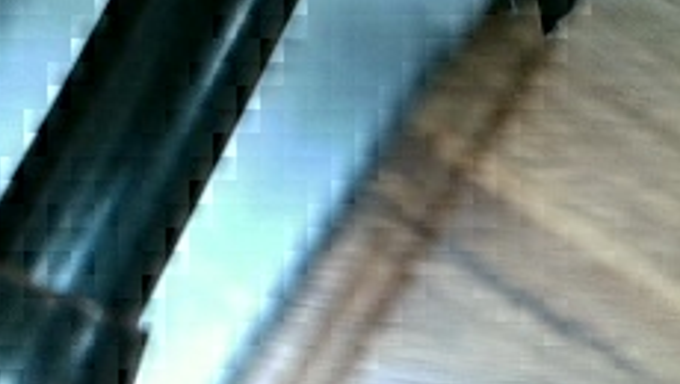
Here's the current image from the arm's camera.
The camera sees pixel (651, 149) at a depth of 7 inches.
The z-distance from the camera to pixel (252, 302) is 7 inches.
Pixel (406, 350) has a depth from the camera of 7 inches.
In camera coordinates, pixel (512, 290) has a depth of 7 inches.
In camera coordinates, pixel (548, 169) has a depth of 7 inches.
